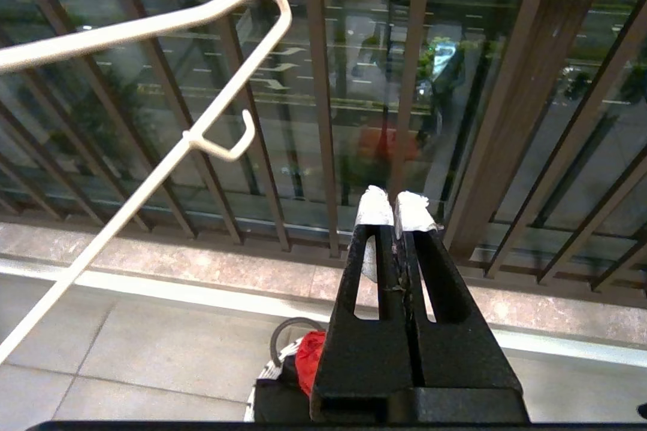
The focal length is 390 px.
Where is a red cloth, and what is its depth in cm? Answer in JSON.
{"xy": [310, 349], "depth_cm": 84.3}
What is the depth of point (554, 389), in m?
1.100
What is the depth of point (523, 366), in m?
1.143
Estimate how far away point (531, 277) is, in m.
0.962
